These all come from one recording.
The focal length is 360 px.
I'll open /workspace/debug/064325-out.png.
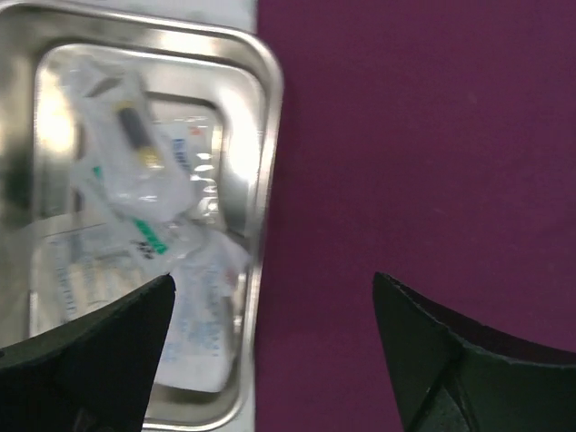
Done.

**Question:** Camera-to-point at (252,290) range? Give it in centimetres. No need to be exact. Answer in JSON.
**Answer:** {"estimate_cm": 21}

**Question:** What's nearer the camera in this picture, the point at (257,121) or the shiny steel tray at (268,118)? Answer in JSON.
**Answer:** {"estimate": "shiny steel tray at (268,118)"}

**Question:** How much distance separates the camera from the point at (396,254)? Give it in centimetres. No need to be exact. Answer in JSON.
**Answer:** {"estimate_cm": 26}

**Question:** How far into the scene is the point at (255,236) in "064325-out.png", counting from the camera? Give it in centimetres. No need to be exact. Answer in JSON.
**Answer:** {"estimate_cm": 21}

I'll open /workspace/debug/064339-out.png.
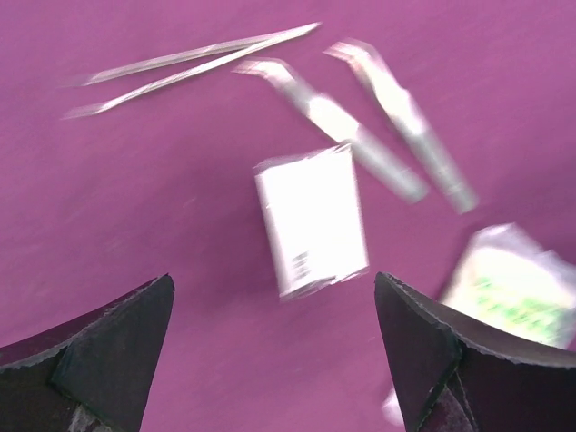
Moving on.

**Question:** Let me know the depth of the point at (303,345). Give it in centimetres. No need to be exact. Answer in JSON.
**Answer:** {"estimate_cm": 20}

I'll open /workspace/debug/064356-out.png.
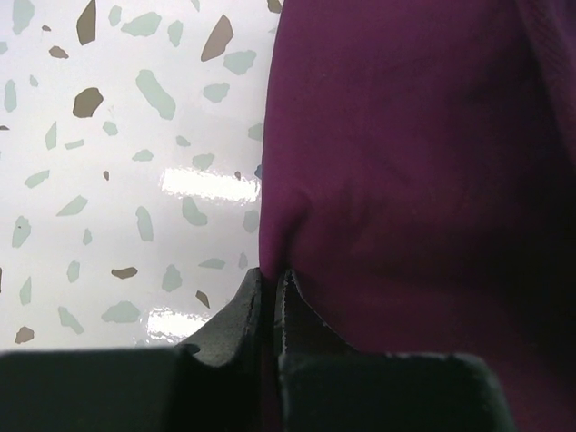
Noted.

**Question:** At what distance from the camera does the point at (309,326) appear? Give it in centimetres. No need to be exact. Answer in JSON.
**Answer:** {"estimate_cm": 9}

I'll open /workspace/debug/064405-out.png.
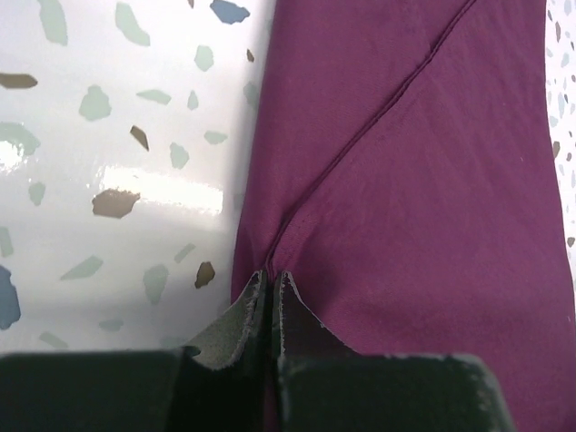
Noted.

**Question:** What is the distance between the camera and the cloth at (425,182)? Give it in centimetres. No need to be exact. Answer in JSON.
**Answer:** {"estimate_cm": 23}

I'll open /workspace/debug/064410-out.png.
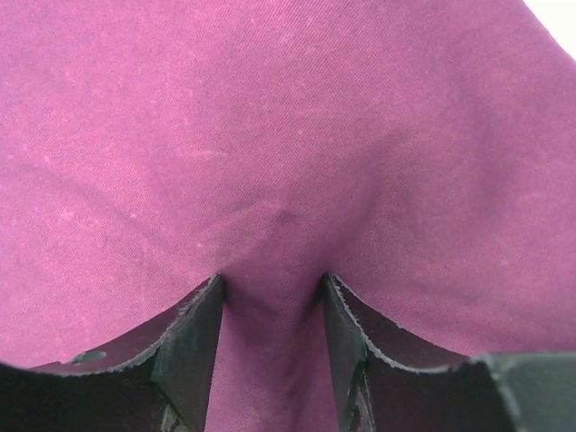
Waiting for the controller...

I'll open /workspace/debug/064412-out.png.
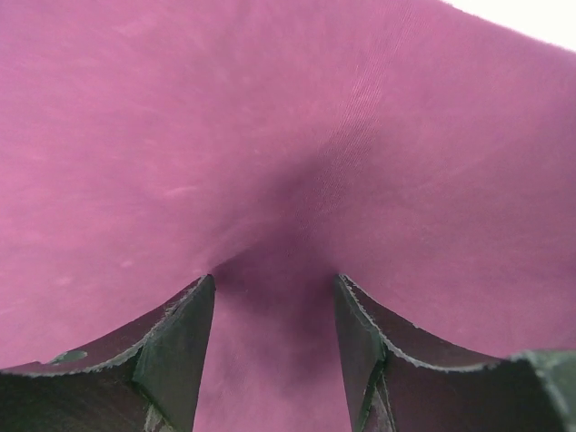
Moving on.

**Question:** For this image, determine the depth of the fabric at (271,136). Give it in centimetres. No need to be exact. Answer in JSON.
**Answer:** {"estimate_cm": 15}

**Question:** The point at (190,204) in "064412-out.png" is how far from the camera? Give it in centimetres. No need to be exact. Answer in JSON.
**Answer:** {"estimate_cm": 15}

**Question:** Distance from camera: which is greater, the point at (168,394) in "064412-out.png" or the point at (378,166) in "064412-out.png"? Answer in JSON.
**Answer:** {"estimate": "point at (378,166) in \"064412-out.png\""}

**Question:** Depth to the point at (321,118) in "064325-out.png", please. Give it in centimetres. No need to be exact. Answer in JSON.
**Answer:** {"estimate_cm": 24}

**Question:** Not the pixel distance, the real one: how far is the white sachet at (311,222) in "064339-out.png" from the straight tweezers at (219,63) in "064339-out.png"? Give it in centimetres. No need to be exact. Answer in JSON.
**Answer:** {"estimate_cm": 9}

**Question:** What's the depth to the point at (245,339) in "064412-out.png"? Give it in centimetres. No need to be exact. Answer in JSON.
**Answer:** {"estimate_cm": 15}

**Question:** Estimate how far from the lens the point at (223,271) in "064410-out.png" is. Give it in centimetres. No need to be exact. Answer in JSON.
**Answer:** {"estimate_cm": 15}

